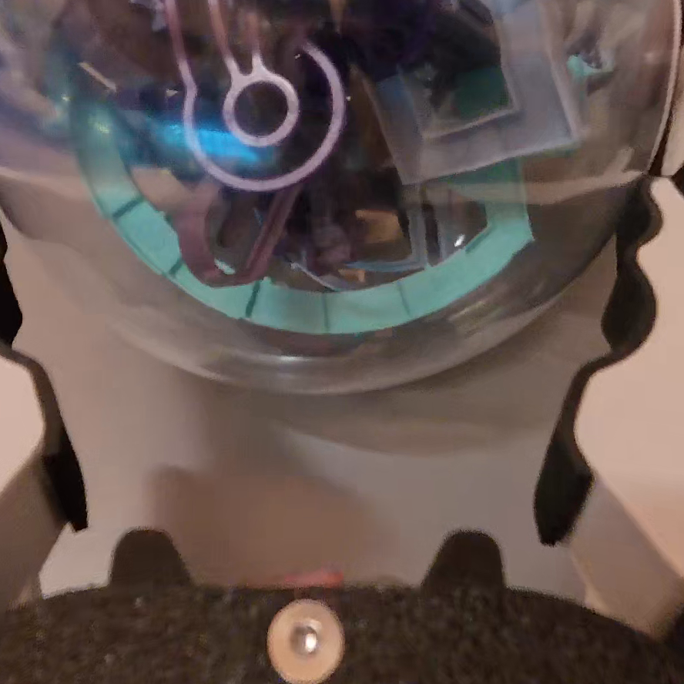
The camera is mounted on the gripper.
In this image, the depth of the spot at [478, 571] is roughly 6.5 centimeters.
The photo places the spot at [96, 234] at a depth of 10.7 centimeters.
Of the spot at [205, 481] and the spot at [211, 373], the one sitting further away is the spot at [205, 481].
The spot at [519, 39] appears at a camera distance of 8.9 centimeters.
